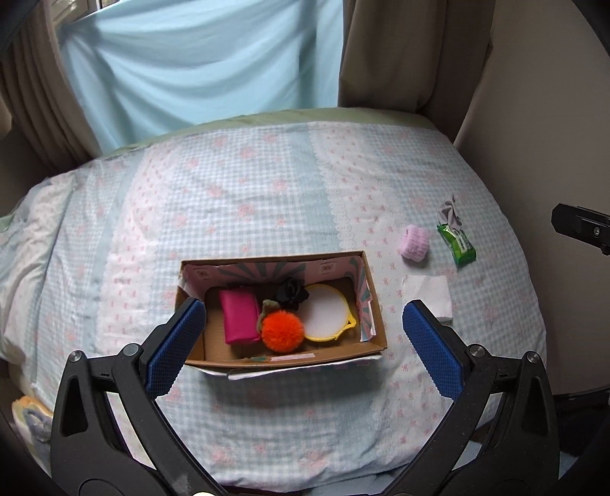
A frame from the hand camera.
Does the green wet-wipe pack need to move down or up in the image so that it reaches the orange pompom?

down

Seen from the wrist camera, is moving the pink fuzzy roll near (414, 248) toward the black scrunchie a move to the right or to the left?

left

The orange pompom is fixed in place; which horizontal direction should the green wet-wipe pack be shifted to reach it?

left

